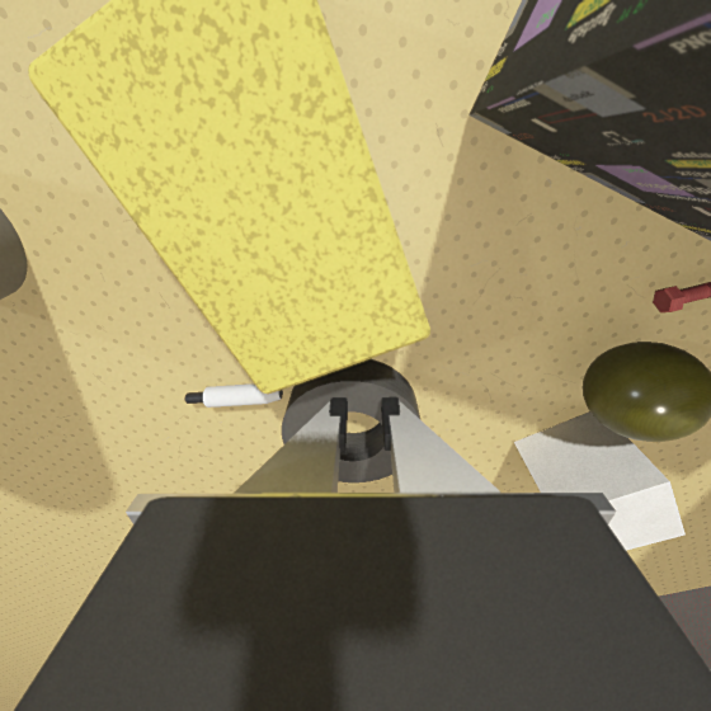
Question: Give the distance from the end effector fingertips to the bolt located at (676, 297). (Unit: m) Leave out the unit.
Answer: 0.124

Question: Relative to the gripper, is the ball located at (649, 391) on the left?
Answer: No.

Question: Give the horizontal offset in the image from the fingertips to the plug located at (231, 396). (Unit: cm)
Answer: left 6.2

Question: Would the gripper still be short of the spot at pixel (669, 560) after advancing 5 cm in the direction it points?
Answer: No.

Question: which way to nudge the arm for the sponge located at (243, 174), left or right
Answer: left

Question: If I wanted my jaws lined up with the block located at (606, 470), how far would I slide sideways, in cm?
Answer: right 10.5

